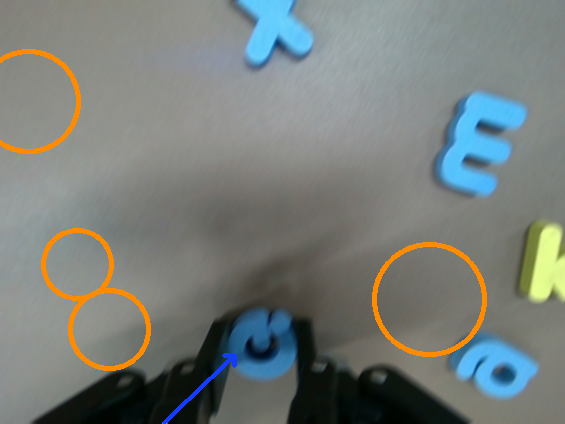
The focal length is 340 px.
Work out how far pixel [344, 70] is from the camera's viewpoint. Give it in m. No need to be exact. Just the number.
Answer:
0.13
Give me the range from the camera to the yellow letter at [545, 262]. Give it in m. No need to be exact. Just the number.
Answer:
0.14
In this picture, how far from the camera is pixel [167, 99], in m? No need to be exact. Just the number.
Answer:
0.14
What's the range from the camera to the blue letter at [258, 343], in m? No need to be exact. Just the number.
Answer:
0.15
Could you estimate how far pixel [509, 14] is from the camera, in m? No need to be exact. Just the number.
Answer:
0.13
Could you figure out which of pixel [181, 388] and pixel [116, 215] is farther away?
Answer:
pixel [116, 215]
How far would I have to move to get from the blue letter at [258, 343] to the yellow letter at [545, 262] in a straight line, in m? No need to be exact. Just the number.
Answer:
0.13
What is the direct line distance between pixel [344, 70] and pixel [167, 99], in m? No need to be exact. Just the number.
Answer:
0.07
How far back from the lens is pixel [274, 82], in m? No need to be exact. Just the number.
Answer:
0.13
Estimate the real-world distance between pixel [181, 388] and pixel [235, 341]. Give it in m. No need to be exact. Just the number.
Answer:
0.04
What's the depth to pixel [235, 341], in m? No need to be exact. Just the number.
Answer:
0.15
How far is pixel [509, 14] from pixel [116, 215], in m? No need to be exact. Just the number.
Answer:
0.18
